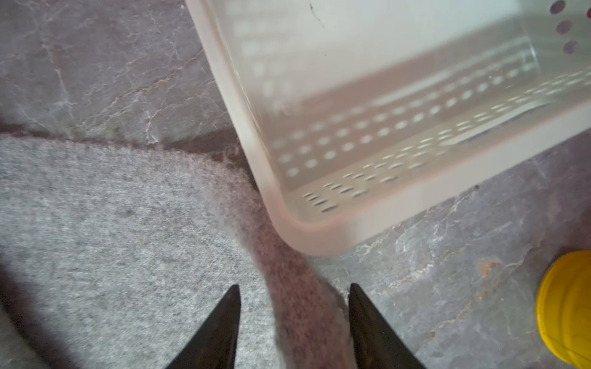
Q1. Considering only straight-line distance, is the grey knit scarf @ (112, 208) within 60 mm of the gripper's fingertips? Answer yes or no.
A1. no

Q2. If a person carried the grey knit scarf @ (112, 208) to the mint-green perforated plastic basket @ (319, 231), would they be moving it farther from the camera or closer to the camera?
A2. closer

Q3. In this photo, with respect to the grey knit scarf @ (112, 208), does the mint-green perforated plastic basket @ (319, 231) appear left or right?
A3. right

